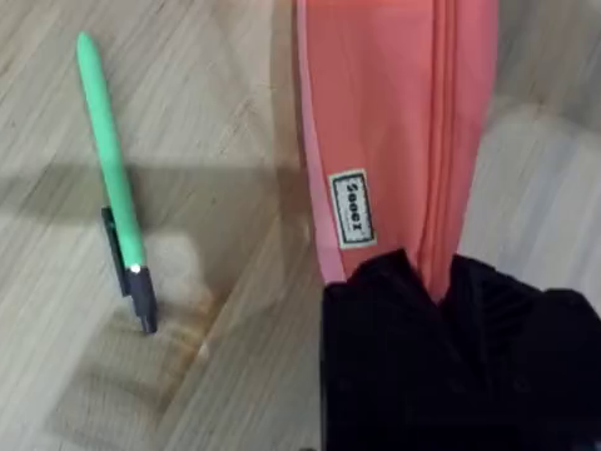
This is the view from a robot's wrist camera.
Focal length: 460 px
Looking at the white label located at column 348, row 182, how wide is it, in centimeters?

1.6 centimeters

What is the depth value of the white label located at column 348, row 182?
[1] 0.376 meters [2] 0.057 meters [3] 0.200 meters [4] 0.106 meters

3

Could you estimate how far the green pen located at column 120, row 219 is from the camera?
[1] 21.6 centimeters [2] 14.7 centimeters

1

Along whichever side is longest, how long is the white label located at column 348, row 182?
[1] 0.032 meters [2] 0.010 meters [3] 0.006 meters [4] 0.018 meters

1

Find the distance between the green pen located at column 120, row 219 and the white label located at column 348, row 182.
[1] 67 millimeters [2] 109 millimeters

2

